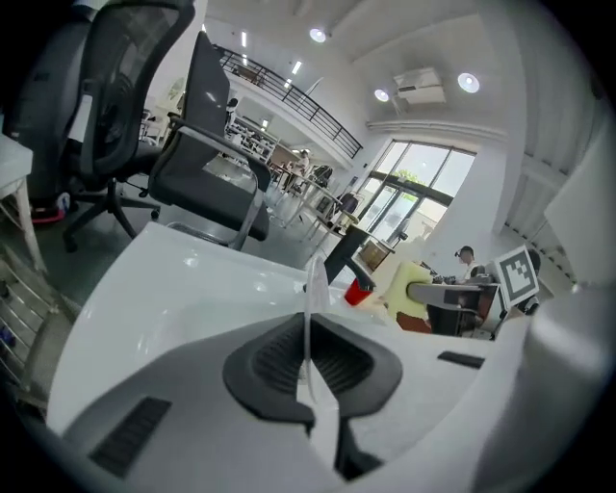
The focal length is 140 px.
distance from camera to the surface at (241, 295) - 0.22 m.
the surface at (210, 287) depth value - 0.19 m.
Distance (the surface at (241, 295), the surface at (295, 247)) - 1.57 m.
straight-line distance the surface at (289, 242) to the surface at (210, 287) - 1.62 m.
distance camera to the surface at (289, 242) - 1.81 m.
